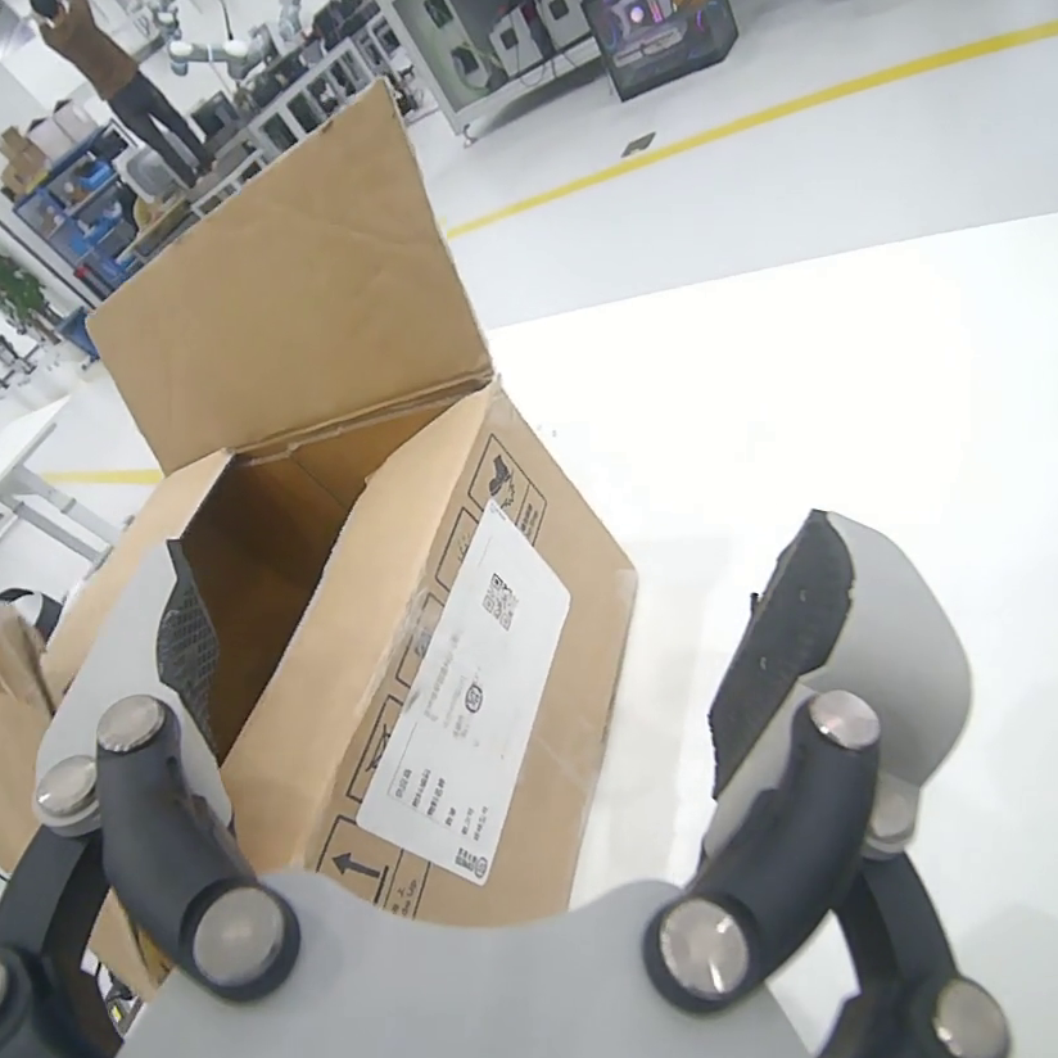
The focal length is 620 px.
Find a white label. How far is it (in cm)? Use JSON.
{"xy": [442, 786], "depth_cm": 21.4}
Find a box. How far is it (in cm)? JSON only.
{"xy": [299, 362], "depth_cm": 30.9}
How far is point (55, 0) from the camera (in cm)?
401.1
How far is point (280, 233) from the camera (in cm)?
27.9
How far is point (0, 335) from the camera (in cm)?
545.6
